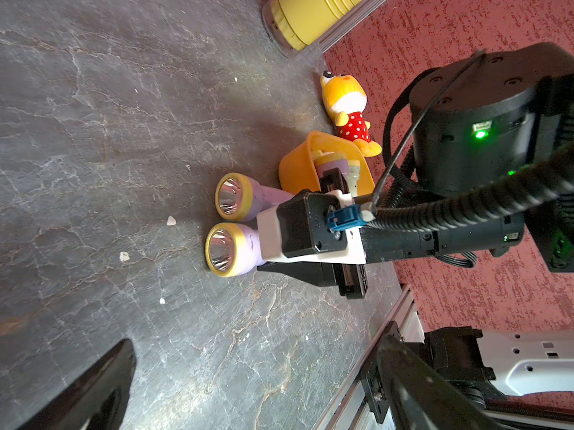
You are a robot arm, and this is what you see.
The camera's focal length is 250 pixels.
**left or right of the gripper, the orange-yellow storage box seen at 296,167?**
Right.

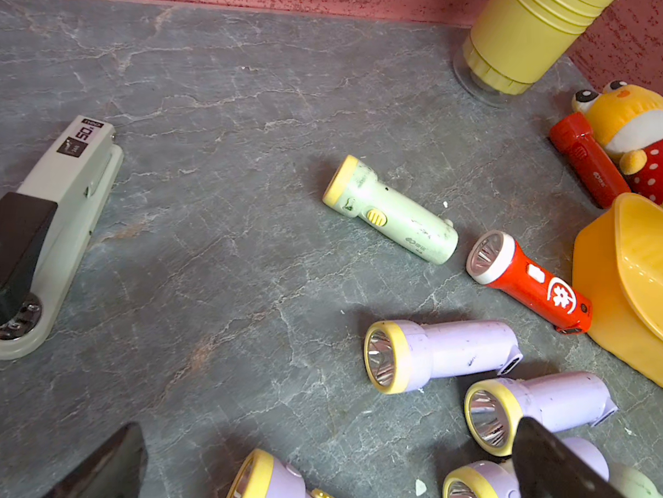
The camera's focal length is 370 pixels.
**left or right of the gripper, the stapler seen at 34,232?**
Left.

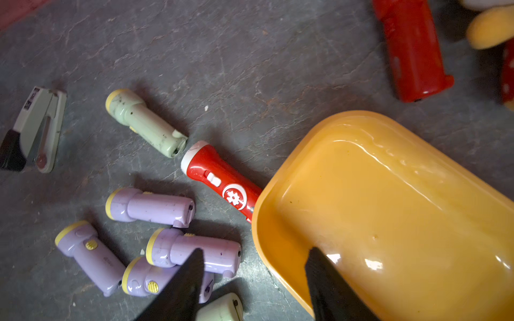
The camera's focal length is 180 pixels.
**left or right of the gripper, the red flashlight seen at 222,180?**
Left.

